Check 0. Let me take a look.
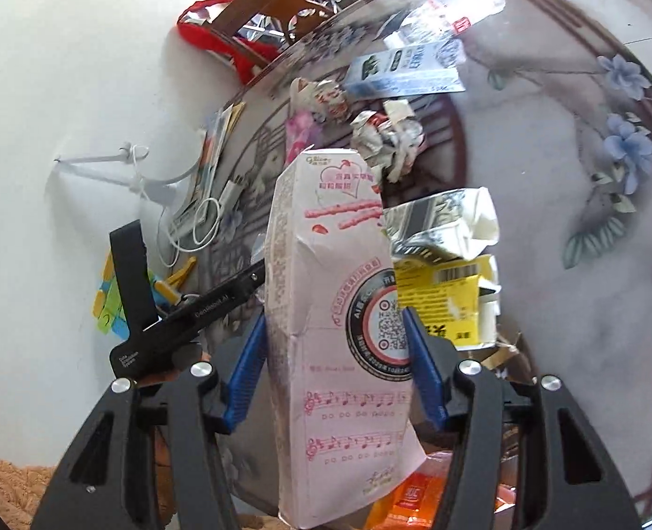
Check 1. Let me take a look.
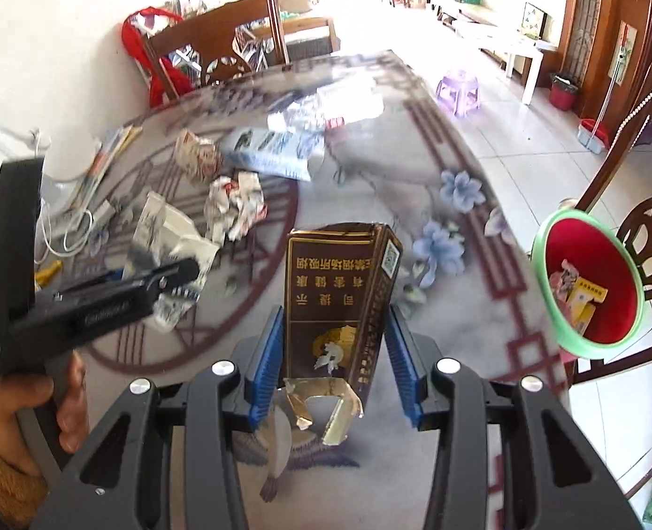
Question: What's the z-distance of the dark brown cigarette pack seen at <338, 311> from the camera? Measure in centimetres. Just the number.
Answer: 11.6

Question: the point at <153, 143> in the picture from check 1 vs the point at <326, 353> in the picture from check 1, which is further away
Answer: point at <153, 143> in the picture from check 1

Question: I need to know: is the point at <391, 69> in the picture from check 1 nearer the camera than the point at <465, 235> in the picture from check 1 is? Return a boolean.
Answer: False

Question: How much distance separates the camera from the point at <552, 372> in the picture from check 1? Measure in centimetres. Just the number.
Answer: 19.3

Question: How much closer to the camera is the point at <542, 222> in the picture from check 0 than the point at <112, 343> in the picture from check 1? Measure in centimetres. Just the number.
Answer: 12.2

